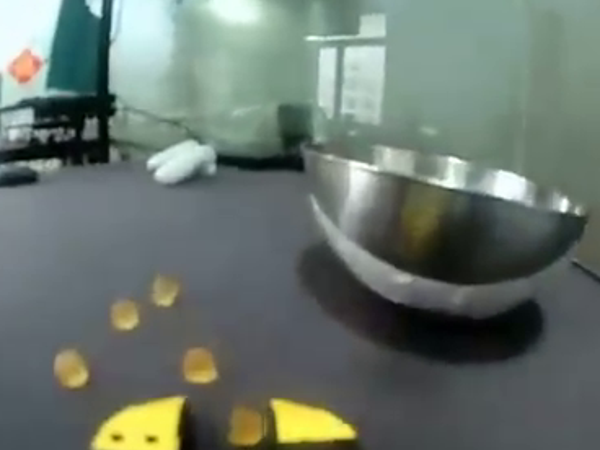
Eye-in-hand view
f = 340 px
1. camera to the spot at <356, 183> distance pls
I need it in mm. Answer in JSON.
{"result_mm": 157}
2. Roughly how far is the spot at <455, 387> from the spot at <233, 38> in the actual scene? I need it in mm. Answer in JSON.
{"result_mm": 946}
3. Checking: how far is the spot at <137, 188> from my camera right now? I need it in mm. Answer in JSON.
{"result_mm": 460}
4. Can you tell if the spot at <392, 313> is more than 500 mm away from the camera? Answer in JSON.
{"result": false}
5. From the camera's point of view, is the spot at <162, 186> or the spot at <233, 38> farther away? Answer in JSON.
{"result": "spot at <233, 38>"}
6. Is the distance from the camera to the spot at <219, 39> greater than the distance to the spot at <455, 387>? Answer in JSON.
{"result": true}
